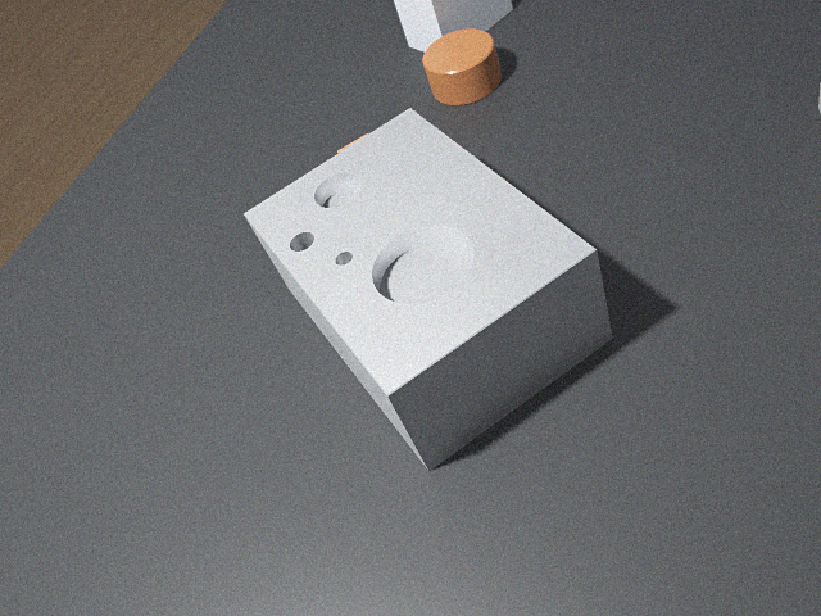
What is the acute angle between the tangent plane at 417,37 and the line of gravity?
0°.
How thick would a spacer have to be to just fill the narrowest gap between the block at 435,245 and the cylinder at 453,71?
3.0 inches.
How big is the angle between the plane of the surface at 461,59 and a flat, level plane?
0°.
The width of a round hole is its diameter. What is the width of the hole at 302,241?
0.5 inches.
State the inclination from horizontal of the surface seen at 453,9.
90°.
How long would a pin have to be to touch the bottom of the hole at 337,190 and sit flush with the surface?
0.4 inches.
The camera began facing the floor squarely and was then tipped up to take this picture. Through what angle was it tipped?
43°.
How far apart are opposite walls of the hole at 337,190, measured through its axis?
1.0 inches.
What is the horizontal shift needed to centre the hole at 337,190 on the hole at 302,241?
1.4 inches.
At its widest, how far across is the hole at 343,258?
0.3 inches.
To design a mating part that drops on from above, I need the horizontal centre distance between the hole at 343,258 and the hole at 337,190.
1.9 inches.
